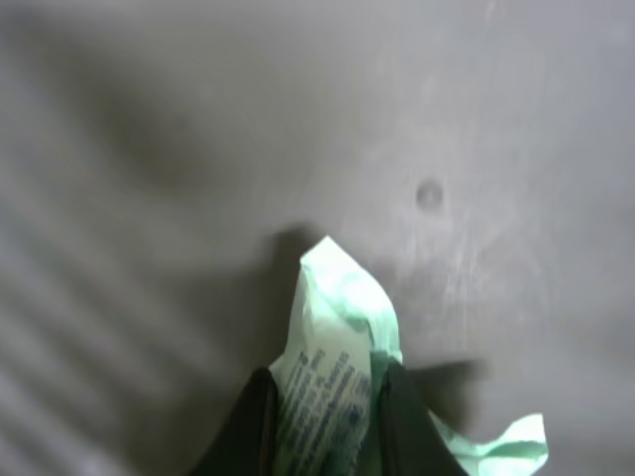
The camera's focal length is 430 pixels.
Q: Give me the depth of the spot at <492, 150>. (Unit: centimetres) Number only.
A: 10.6
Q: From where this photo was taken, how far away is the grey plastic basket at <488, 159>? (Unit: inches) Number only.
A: 4.2
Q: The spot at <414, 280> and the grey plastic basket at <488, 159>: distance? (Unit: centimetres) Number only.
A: 3.5
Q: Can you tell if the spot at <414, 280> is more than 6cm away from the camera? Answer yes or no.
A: Yes.
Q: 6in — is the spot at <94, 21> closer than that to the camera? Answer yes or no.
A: Yes.
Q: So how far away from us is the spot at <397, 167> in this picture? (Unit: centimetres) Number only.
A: 10.6
